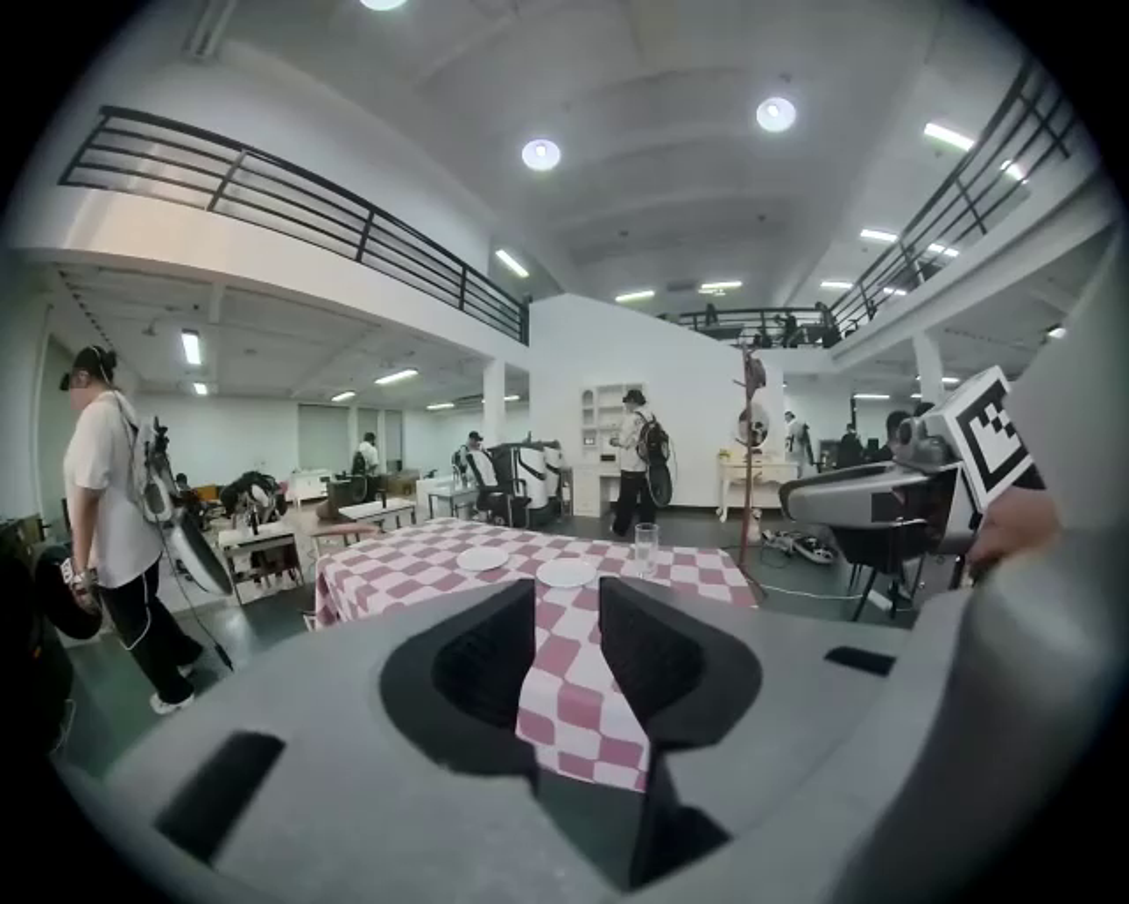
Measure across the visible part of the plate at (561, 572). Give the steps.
Physical size ≈ 15.1 cm
Edge pixels: (537, 572), (595, 572)
Apparent size = 595 − 537 = 58 px
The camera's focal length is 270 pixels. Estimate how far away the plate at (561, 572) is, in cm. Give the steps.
Distance = focal length × physical size / apparent size = 270 × 15.1 / 58 = 70.3 cm
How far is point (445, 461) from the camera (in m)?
6.269
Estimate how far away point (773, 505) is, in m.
3.158
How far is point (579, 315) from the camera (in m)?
4.173
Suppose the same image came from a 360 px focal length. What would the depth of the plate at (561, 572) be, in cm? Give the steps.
Distance = focal length × physical size / apparent size = 360 × 15.1 / 58 = 93.7 cm
